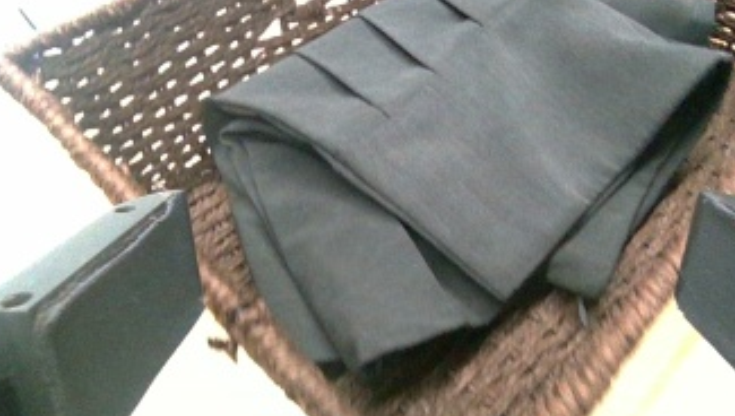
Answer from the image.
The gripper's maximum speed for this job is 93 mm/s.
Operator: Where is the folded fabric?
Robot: The folded fabric is in the brown woven basket.
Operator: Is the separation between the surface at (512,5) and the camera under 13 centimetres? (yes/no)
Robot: No
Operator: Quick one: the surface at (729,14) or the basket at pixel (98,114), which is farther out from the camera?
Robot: The surface at (729,14)
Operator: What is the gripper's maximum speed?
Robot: The gripper's maximum speed is 93 mm/s.
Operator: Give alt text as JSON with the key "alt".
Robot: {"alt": "Dark grey pleated fabric folded in a brown woven basket, with gripper fingers at either side"}
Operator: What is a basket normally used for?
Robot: It is normally used for holding or storing things.
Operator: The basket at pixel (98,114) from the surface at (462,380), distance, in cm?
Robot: 23.0 centimetres
